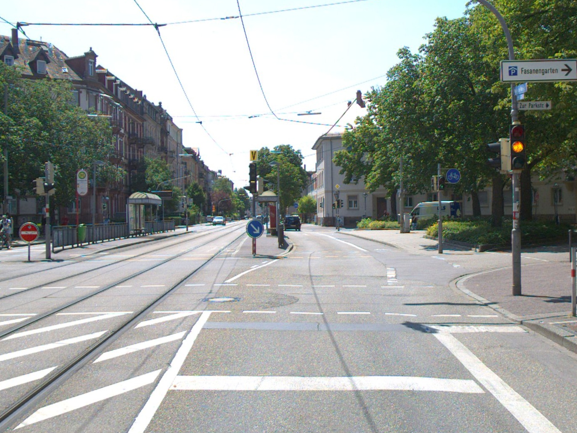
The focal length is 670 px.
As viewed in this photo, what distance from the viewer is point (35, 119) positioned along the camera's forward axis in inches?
2086

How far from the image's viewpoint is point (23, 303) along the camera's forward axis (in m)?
12.5

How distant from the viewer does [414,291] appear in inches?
548

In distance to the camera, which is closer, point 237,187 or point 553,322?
point 553,322

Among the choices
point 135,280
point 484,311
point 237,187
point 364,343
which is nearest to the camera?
point 364,343

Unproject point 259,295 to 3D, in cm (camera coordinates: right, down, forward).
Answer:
(-54, 145, 1293)

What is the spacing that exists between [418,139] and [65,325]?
2454 centimetres

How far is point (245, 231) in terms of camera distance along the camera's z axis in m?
24.5

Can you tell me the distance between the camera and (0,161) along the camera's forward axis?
48.7 m

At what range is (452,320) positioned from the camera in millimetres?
10040

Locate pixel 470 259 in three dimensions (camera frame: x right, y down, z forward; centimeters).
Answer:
(661, 150, 2397)

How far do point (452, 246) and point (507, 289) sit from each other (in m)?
18.1

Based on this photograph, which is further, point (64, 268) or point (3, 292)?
point (64, 268)

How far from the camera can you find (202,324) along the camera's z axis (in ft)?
31.2

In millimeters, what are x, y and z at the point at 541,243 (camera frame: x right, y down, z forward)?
(11908, 1228, 30823)

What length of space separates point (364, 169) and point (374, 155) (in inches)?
394

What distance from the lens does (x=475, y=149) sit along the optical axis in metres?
35.4

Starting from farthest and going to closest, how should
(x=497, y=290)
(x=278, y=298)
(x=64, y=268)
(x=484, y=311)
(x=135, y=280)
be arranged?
(x=64, y=268) → (x=135, y=280) → (x=497, y=290) → (x=278, y=298) → (x=484, y=311)

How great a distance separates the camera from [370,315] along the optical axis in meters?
10.3

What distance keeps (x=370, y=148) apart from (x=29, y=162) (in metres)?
35.1

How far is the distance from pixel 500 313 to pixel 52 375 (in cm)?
717

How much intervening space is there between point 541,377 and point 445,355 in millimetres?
1297

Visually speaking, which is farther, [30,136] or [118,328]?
[30,136]
